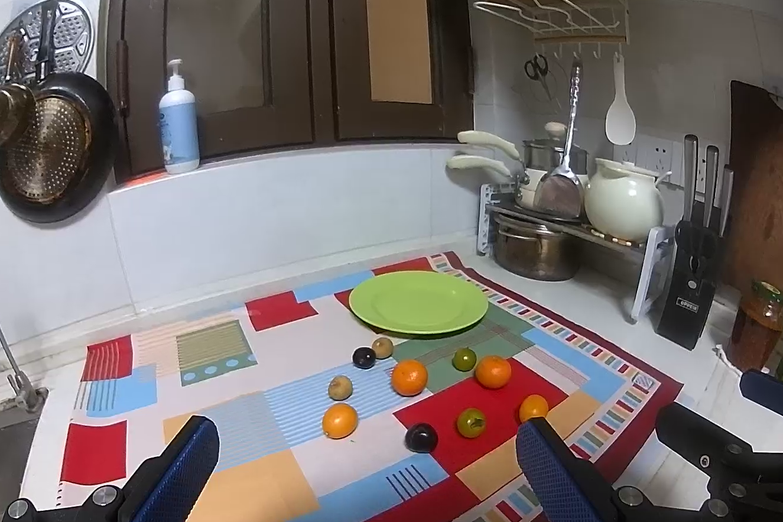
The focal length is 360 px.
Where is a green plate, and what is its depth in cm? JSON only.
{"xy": [412, 300], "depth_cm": 60.1}
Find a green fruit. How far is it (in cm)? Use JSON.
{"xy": [471, 422], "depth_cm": 32.8}
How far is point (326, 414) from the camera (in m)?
0.345
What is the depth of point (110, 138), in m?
0.377
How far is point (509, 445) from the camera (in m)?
0.325
